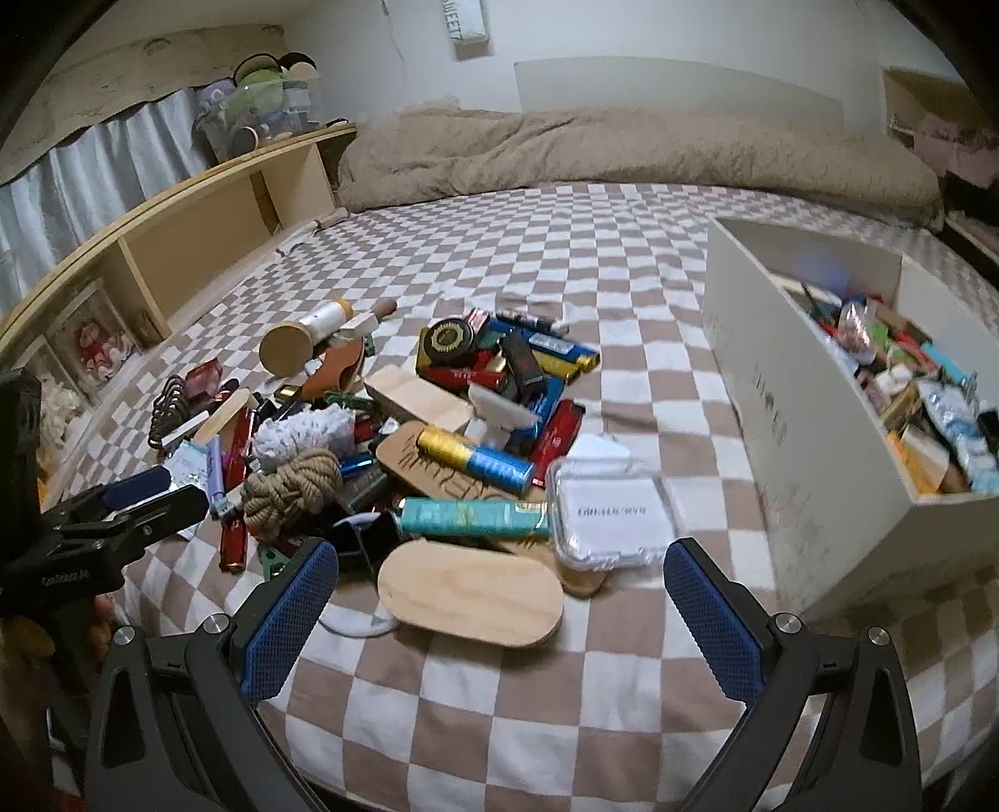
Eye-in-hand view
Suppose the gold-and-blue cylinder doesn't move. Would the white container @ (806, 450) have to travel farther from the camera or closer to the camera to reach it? farther
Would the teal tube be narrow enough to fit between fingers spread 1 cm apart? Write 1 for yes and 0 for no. 0
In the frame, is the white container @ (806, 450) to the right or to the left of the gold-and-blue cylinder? right
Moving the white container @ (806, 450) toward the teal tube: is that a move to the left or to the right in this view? left
